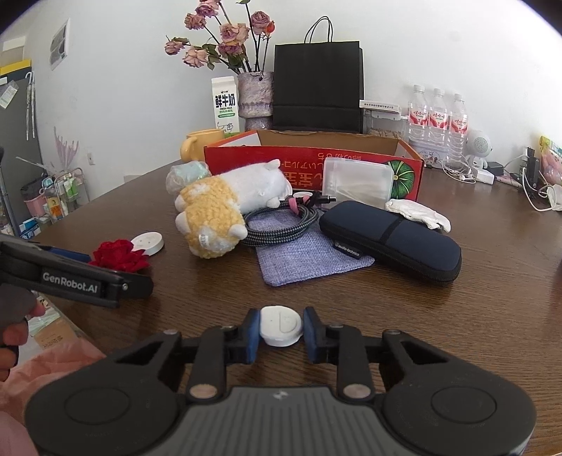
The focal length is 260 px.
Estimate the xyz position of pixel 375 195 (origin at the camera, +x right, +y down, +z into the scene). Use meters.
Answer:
(0.111, -0.069, 0.291)

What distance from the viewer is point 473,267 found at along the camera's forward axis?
0.716 feet

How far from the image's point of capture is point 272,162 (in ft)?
0.88

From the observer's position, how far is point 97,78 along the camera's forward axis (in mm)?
960

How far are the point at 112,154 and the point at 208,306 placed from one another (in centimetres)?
150.0

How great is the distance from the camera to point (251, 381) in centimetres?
13.8

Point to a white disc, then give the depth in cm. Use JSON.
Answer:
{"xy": [281, 324], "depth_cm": 14.8}

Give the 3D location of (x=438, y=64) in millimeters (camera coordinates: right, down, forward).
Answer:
(460, -555, 509)

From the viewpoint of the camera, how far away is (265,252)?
23.7 centimetres

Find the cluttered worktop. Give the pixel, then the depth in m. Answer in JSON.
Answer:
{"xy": [456, 315], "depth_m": 0.169}

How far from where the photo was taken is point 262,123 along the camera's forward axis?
0.73m

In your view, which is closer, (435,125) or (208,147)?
(208,147)

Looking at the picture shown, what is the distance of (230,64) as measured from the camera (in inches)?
25.05

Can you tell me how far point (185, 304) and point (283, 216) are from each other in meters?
0.15

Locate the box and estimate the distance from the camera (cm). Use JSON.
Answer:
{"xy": [312, 165], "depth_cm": 34.8}

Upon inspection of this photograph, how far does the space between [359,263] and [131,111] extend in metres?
1.34

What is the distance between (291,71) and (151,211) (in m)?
0.57

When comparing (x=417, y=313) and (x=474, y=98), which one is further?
(x=474, y=98)

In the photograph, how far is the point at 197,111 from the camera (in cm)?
89.2

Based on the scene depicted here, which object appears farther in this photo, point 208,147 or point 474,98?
point 474,98
